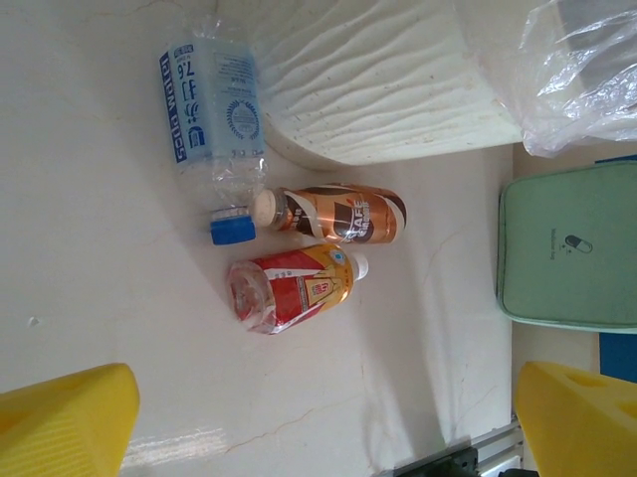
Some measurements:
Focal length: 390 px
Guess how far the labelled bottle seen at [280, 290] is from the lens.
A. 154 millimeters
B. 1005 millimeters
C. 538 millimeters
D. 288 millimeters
D.

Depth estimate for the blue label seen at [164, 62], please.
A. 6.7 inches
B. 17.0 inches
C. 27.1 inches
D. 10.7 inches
D.

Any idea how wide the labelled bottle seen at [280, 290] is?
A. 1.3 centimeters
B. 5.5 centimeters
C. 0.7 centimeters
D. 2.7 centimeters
B.

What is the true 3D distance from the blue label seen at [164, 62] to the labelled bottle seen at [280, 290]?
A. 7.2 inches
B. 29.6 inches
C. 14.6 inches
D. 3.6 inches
A.

